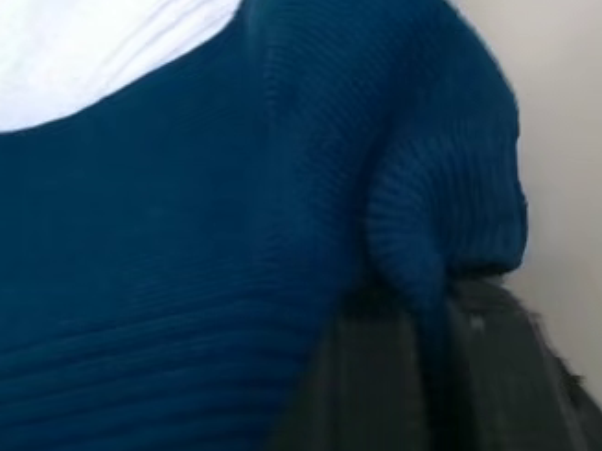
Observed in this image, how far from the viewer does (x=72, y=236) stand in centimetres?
11.4

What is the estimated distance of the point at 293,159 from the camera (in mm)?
96

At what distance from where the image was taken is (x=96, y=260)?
108mm

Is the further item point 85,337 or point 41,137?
point 41,137

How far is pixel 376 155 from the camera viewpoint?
0.096 m

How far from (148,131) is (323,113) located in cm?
4.2

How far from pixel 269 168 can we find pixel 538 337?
4.6cm

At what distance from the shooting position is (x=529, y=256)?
0.309 feet

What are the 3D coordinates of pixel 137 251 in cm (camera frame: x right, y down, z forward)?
(-2.3, 0.4, 10.7)

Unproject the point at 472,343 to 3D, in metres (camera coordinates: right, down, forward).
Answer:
(0.017, 0.011, 0.070)

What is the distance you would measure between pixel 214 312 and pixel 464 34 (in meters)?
0.056

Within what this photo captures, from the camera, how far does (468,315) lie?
0.074 m

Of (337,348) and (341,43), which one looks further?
(341,43)

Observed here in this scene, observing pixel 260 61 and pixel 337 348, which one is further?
pixel 260 61

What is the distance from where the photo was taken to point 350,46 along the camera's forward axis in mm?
99

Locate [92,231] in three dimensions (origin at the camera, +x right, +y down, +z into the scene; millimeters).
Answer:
(-31, 1, 114)

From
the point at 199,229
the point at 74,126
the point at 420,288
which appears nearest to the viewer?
the point at 420,288

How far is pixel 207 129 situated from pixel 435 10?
0.132 ft

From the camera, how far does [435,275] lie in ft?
0.276

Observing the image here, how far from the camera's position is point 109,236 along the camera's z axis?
11.2cm

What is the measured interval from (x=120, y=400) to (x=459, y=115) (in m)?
0.058

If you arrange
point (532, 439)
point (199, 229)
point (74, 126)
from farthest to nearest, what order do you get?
point (74, 126) → point (199, 229) → point (532, 439)
